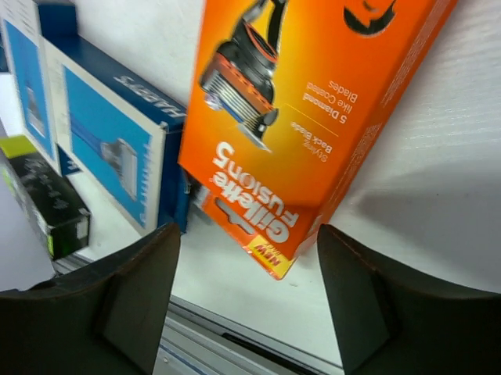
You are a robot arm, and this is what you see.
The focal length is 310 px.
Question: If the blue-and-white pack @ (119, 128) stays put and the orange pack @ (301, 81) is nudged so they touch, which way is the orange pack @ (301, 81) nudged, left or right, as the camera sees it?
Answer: left

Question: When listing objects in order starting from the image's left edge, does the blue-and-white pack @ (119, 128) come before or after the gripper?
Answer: before

